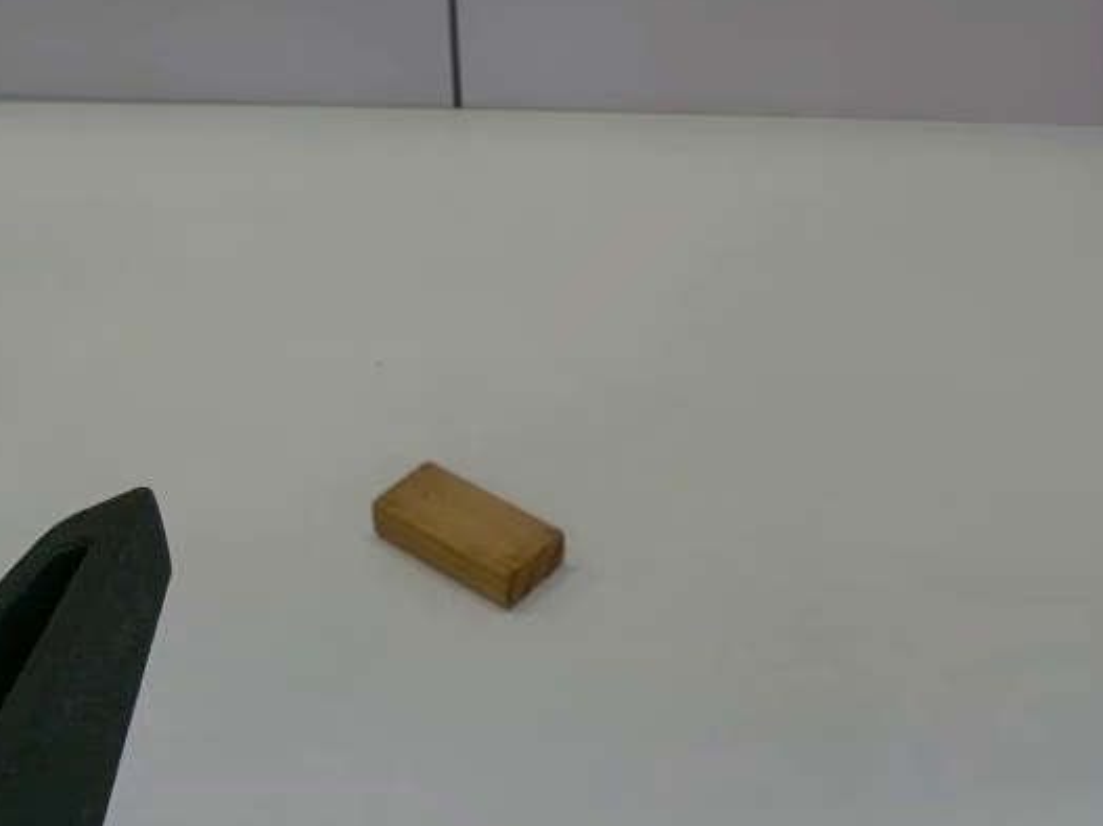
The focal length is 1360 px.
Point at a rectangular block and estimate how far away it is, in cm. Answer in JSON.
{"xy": [467, 536], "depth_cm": 42.7}
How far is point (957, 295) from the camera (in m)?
0.57
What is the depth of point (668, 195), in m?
0.64
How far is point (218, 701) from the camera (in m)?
0.40
